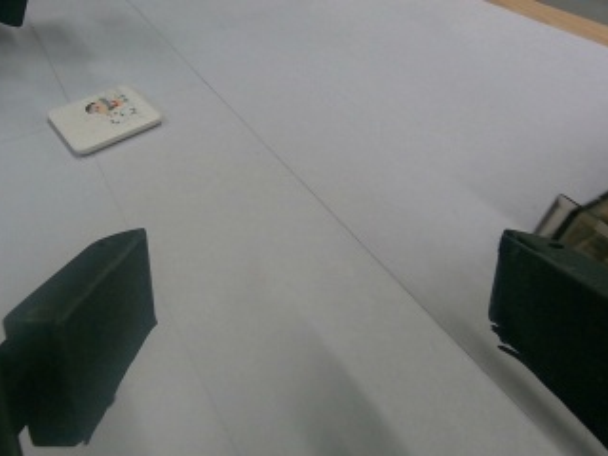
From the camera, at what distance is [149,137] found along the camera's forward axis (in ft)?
0.83

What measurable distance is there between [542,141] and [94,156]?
272 mm

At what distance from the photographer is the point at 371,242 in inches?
7.93

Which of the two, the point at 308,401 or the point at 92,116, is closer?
the point at 308,401

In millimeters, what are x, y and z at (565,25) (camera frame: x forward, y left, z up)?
(416, -257, 199)

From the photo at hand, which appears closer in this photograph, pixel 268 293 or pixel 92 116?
pixel 268 293

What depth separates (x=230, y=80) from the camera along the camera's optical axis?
0.30m

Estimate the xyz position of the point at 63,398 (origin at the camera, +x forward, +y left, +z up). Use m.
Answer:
(0.061, 0.037, -0.026)

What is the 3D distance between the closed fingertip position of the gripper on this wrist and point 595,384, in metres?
0.07

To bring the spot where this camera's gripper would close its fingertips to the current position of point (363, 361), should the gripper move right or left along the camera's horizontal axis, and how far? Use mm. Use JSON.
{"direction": "right", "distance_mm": 20}

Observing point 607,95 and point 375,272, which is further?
point 607,95

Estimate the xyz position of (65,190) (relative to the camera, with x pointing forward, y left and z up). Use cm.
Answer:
(22.0, 13.1, 2.0)

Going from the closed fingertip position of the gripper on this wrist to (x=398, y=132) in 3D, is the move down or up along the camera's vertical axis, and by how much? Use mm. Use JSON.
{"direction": "up", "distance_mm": 67}

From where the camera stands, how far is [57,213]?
0.684ft

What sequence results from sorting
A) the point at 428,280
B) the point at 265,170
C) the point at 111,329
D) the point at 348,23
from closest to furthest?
1. the point at 111,329
2. the point at 428,280
3. the point at 265,170
4. the point at 348,23

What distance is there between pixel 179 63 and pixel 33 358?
0.991ft

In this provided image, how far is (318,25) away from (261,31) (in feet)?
0.17

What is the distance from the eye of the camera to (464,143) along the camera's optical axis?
25.6cm

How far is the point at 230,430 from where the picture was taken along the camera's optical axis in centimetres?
14.3

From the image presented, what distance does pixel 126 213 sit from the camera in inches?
8.26

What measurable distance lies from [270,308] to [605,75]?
1.034ft

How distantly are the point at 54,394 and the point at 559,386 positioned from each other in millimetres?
88

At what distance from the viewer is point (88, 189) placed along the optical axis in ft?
0.72

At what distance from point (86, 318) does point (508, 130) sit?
270 mm

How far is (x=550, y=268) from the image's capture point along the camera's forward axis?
79 mm

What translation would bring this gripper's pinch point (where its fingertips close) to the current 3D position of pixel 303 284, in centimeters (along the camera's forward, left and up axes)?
(7.2, 0.4, -1.9)

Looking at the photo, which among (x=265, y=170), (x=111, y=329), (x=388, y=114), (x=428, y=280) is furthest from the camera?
(x=388, y=114)
